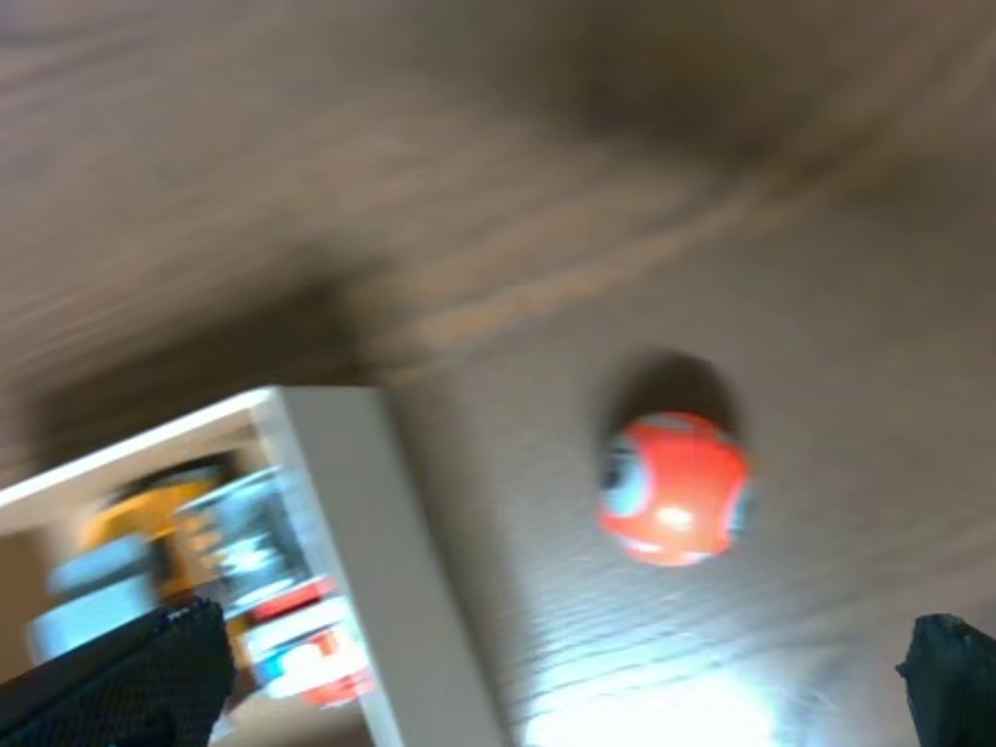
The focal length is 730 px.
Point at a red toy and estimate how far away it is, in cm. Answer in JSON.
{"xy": [680, 469], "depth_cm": 25.9}
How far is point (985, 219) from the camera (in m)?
0.30
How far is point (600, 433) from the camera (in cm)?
31.6
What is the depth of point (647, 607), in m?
0.31
